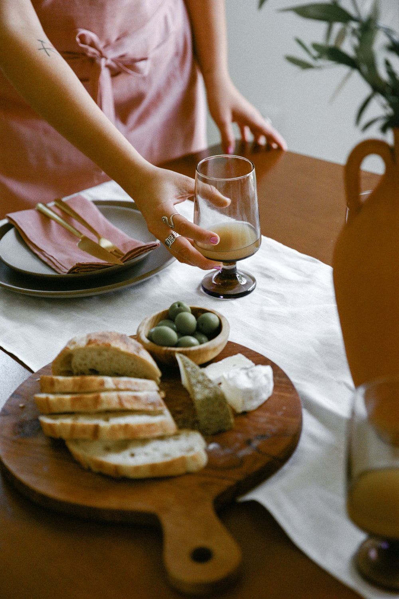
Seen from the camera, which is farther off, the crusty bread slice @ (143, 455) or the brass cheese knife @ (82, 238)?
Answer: brass cheese knife
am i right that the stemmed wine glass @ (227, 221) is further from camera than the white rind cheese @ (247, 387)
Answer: Yes
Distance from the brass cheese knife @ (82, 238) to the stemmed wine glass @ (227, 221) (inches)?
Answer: 8
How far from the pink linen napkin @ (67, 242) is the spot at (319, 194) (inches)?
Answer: 15
